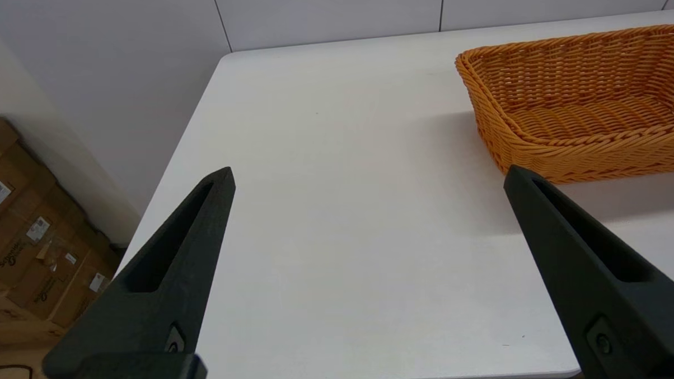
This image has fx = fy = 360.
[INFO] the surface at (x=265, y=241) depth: 36.3 cm.
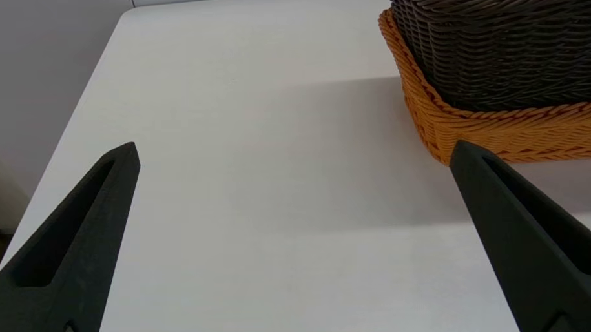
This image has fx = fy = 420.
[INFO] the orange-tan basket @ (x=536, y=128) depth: 33.6 cm.
